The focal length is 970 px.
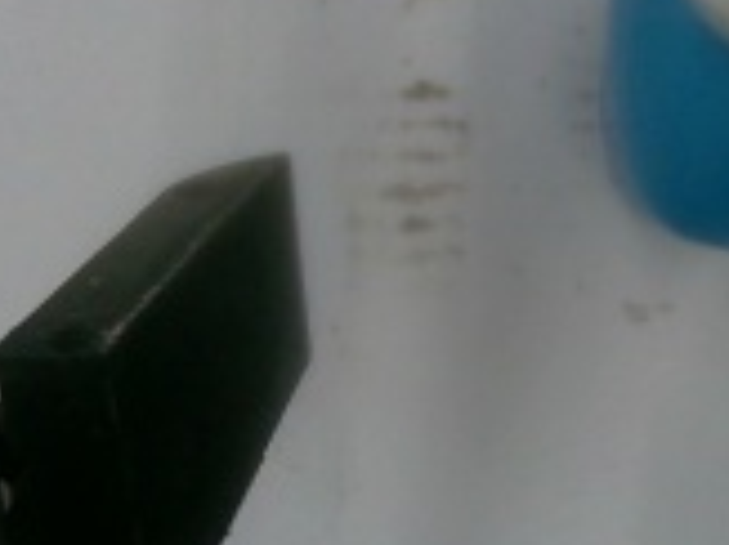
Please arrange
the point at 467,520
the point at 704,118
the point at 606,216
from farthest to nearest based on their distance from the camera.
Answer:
the point at 467,520
the point at 606,216
the point at 704,118

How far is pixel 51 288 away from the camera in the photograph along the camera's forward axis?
1.199ft

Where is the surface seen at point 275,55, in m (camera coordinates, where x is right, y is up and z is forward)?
(-0.029, 0.074, 0.338)

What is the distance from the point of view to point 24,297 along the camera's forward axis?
0.37 metres

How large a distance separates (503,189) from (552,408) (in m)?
0.08

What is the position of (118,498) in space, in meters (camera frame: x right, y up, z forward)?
(-0.018, -0.017, 0.079)

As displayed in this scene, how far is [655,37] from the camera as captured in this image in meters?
0.15

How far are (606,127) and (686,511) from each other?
0.437 ft

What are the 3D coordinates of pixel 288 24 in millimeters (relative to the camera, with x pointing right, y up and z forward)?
(-25, 85, 336)

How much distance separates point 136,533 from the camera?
0.08 meters

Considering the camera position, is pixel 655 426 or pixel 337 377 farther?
pixel 337 377

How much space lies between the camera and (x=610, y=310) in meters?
0.32

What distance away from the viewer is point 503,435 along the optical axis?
1.097 ft

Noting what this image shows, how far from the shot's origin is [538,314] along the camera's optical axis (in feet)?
1.07

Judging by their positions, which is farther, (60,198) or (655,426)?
(60,198)

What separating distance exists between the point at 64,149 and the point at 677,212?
0.812 ft

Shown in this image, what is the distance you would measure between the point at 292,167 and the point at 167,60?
2.24 inches

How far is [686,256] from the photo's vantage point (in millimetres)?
314

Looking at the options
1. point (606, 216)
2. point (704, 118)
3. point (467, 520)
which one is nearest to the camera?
point (704, 118)

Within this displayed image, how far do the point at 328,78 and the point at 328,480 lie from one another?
138 mm

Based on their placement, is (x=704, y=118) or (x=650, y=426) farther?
(x=650, y=426)

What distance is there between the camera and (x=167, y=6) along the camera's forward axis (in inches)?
13.58

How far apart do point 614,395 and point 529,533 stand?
5.6 centimetres
